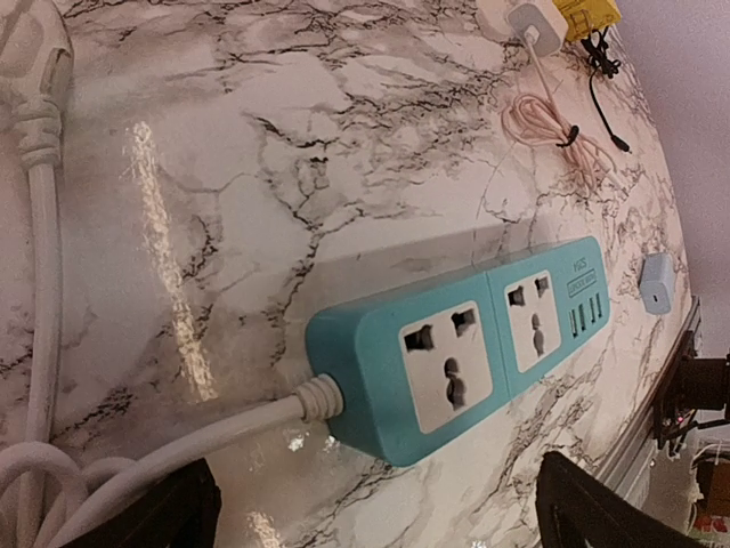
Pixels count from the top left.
1. Compute the up-down displacement of the yellow cube from the gripper's pointing axis in the gripper's own frame. Report lengths in meters. Number only. Positive means down.
-0.190
2. Compute the up-down displacement of the teal plastic two-socket power strip from the gripper's pointing axis in the gripper's own frame. Report lengths in meters. Number only. Positive means down.
-0.029
3. How far do I need to slide sideways to line up with the teal plastic two-socket power strip? Report lengths in meters. Number only. Count right as positive.
-0.005
4. What is the lateral distance, with direction, from the gripper tips to the yellow cube? Report lengths in meters. Number only. Positive means right.
+0.176
